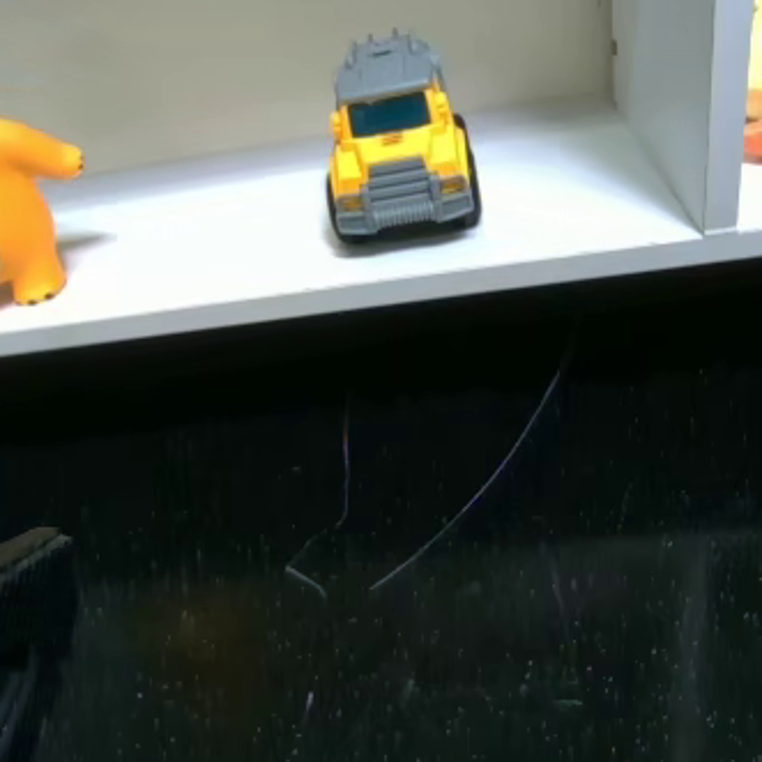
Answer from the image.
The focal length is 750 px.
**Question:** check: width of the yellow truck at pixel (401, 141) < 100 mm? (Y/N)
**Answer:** Y

